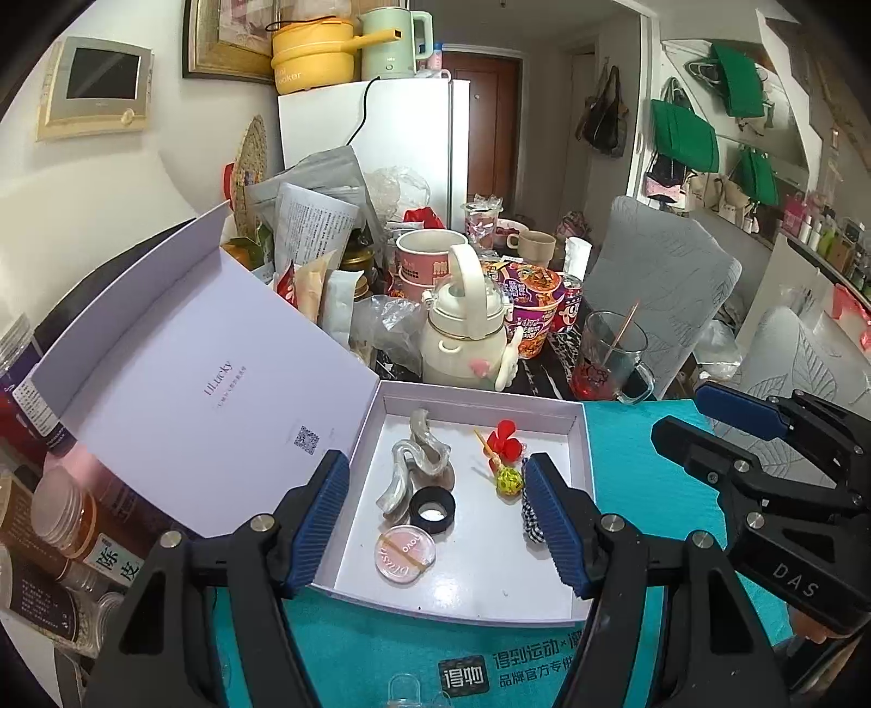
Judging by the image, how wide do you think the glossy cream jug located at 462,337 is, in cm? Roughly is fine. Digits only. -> 8
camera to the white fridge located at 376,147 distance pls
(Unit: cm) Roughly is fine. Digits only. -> 73
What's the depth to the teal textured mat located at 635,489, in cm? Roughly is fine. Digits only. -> 31
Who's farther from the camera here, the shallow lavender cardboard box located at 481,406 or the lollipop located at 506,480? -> shallow lavender cardboard box
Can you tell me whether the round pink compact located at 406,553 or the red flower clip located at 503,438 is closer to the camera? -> round pink compact
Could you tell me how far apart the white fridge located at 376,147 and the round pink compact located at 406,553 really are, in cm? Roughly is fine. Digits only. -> 88
